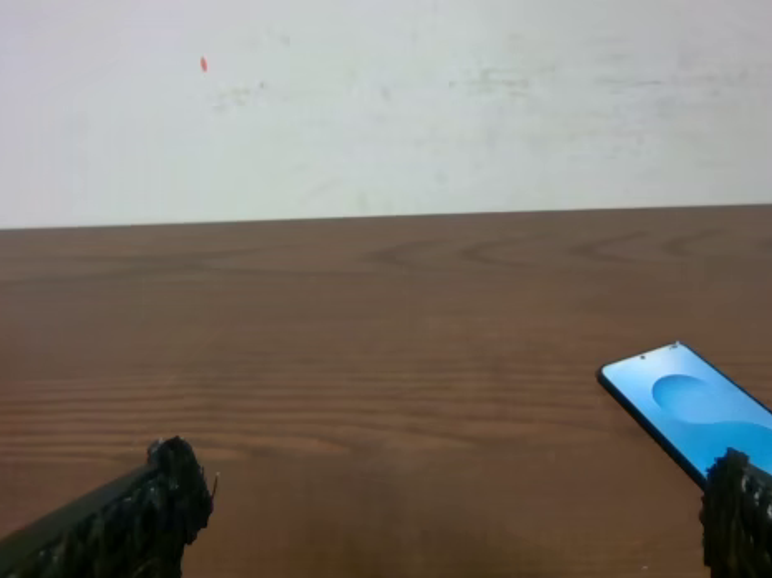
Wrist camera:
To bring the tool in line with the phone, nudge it right.
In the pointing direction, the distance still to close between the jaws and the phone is 20.0cm.
